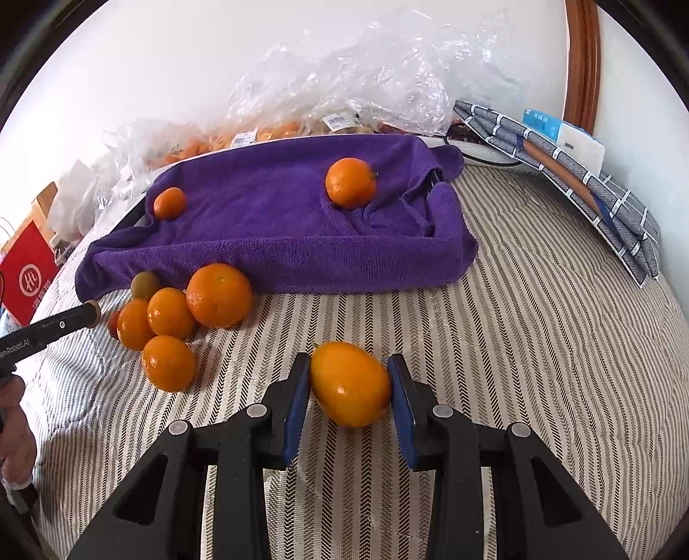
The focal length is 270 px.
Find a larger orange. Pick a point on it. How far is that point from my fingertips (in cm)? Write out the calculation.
Where the fingertips would meet: pixel (352, 366), depth ~ 12.9 cm
Larger orange: pixel (350, 384), depth ~ 9.6 cm
Forward = object depth - fingertip depth = 9.6 - 12.9 = -3.3 cm
Right of the fingertips ~ -0.1 cm
Down from the fingertips ~ -0.2 cm
Distance = sqrt(forward**2 + right**2 + down**2) = sqrt((-3.3)**2 + (-0.1)**2 + (-0.2)**2) = 3.3 cm
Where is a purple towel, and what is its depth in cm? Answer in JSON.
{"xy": [259, 213], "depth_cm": 22.5}
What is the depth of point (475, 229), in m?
0.198
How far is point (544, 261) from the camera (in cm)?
17.0
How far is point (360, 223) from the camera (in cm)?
19.2
